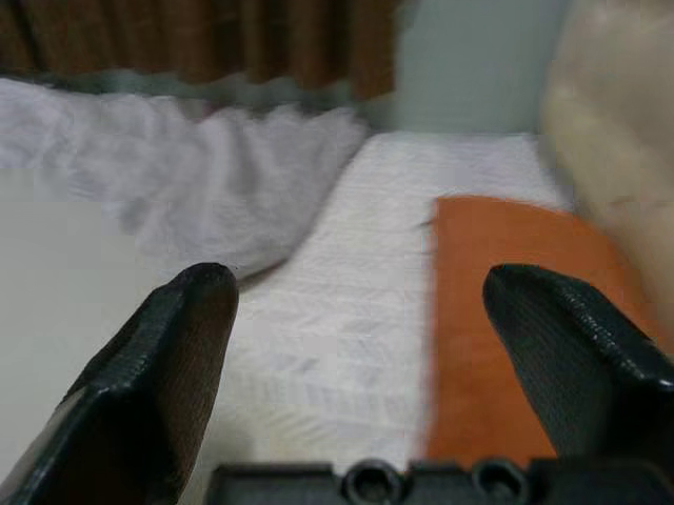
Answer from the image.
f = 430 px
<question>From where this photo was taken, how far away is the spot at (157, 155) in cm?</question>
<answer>93.2 cm</answer>
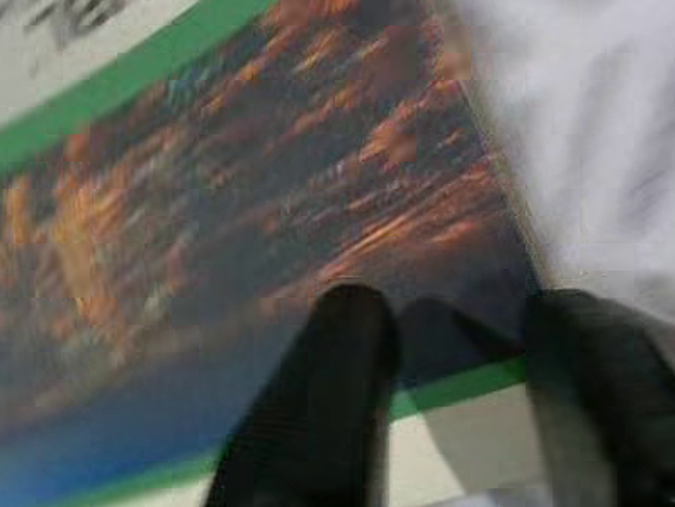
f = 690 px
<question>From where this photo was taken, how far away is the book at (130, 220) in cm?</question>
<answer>14.2 cm</answer>
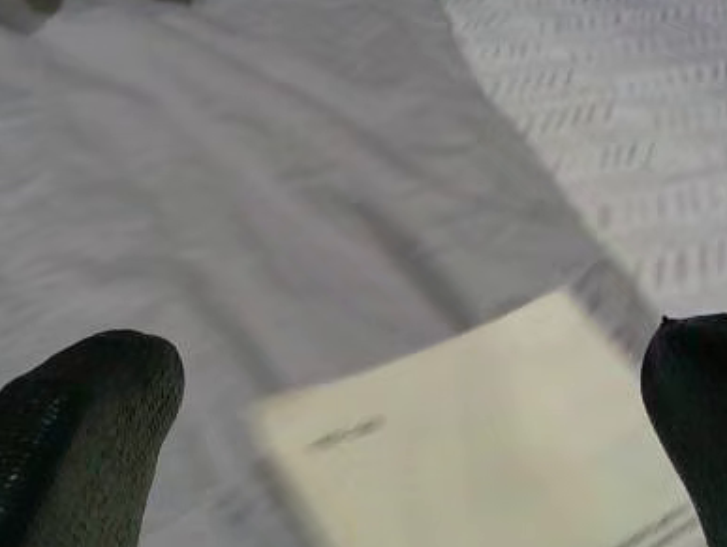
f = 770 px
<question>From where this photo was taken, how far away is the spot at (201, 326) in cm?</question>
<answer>45.6 cm</answer>
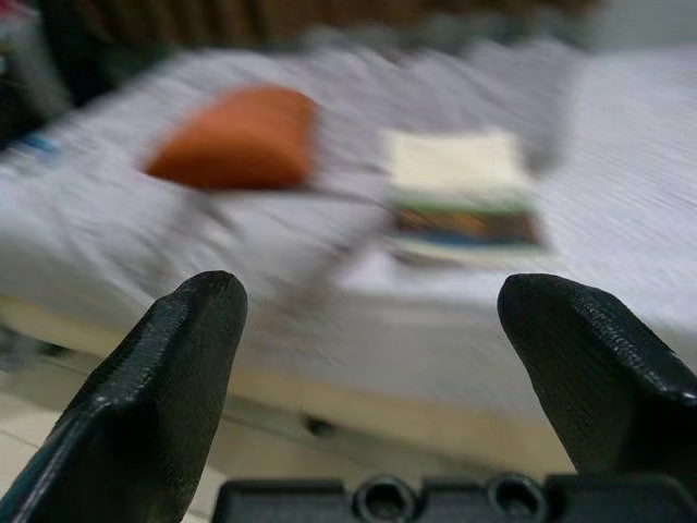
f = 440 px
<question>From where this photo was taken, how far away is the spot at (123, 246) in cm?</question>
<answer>70.7 cm</answer>
